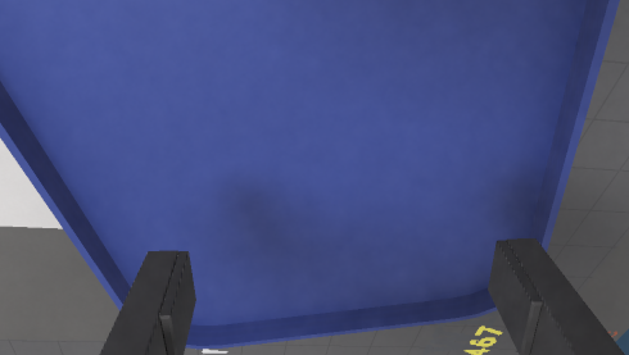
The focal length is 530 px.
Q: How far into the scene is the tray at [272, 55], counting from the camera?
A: Approximately 15.0 cm.
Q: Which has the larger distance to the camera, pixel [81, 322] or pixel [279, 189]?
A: Pixel [81, 322], it's more distant.
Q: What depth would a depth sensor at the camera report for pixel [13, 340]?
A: The camera is 25.4 cm from pixel [13, 340].
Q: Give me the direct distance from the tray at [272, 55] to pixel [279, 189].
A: ~5.5 cm
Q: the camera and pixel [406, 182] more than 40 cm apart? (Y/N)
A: N.
